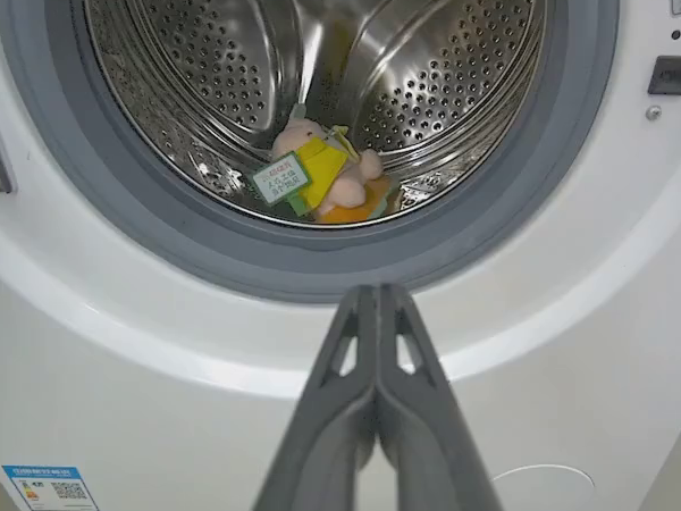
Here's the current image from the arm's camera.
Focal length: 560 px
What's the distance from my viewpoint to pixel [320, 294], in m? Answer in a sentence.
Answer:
The distance between the lens and pixel [320, 294] is 0.408 meters.
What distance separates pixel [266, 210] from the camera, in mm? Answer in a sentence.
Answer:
The camera is separated from pixel [266, 210] by 531 millimeters.
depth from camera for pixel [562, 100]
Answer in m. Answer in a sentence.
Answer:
The range from the camera to pixel [562, 100] is 0.315 meters.
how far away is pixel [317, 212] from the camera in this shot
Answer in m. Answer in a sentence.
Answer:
Pixel [317, 212] appears at a camera distance of 0.561 meters.
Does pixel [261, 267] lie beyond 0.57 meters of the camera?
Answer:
no
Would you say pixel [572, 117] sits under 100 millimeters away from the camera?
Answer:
no
